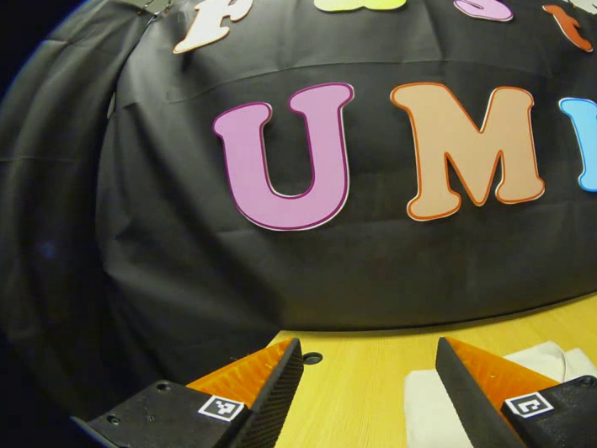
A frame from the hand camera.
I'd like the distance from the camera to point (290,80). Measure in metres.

about 0.525 m

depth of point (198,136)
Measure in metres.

about 0.612 m

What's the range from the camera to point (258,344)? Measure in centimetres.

about 73.4 cm

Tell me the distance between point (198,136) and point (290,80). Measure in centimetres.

about 26.9 cm

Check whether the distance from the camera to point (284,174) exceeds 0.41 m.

yes

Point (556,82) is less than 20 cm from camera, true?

no

